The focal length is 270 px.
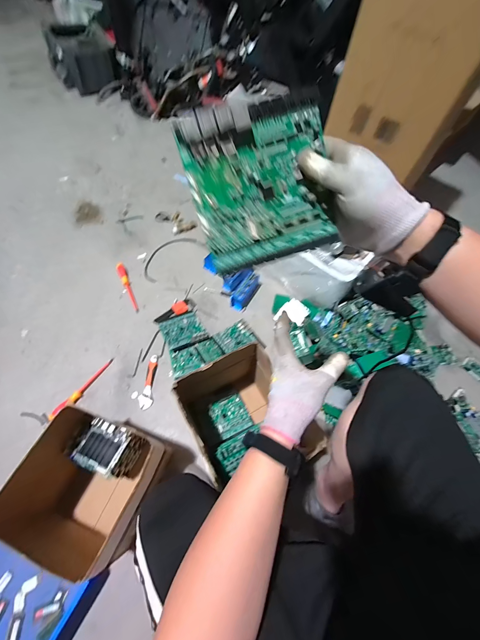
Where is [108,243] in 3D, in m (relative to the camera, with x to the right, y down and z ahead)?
(-0.625, -0.363, 1.288)

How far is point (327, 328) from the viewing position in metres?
1.071

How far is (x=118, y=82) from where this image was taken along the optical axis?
6.078 feet

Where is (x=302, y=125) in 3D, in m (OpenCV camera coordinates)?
(0.066, -0.205, 0.287)

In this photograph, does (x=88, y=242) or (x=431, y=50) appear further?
(x=88, y=242)

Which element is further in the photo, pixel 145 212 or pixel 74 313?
pixel 145 212

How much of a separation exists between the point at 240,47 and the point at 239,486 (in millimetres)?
2193

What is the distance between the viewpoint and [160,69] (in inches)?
69.31

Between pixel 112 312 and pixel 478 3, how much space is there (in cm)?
134.3

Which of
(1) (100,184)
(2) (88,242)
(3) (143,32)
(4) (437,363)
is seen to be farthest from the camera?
(3) (143,32)

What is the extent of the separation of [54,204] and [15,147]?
535mm

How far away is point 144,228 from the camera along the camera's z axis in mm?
1331

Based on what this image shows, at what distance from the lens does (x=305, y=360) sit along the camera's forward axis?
0.985m

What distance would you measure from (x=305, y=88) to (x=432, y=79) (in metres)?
1.026

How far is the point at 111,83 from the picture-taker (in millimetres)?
1807

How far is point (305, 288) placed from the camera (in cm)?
111.4

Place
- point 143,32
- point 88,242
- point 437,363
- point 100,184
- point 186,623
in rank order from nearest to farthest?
1. point 186,623
2. point 437,363
3. point 88,242
4. point 100,184
5. point 143,32

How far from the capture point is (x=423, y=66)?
2.515 feet

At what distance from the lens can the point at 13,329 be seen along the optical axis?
3.510ft

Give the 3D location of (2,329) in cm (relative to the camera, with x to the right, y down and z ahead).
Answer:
(-93.2, 3.6, 106.3)

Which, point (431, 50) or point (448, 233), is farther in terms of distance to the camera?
point (431, 50)

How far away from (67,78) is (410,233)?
2.488m

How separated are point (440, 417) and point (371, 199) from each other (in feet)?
1.269
